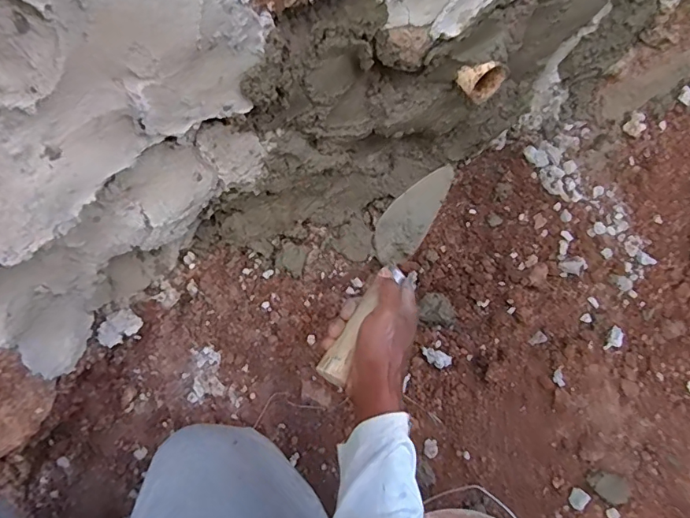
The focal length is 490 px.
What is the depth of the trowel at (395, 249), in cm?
53.1
